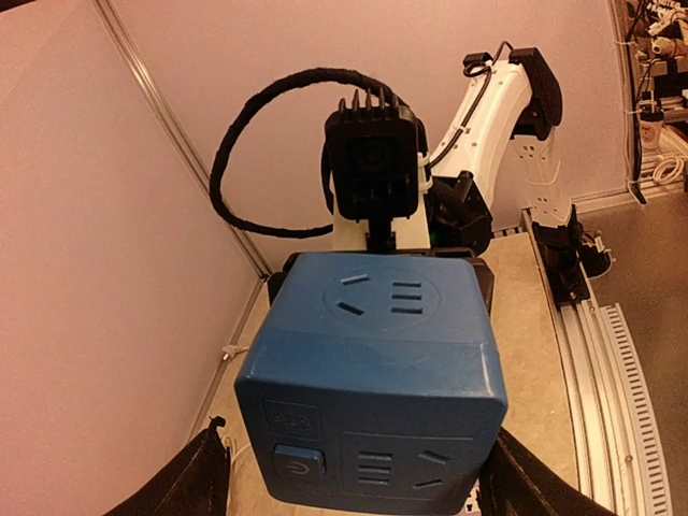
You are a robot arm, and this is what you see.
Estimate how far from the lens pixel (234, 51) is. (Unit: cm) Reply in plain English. Looking through the camera, pixel (234, 51) is about 71.2 centimeters away.
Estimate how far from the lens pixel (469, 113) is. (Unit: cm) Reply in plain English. Looking through the camera, pixel (469, 113) is about 33.7 centimeters away.
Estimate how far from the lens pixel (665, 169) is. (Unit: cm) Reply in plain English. Looking through the camera, pixel (665, 169) is about 69.1 centimeters away.
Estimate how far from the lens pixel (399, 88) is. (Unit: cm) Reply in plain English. Looking through the camera, pixel (399, 88) is about 71.4 centimeters away.
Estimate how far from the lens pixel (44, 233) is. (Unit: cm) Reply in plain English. Looking through the camera, pixel (44, 233) is about 51.3 centimeters away.
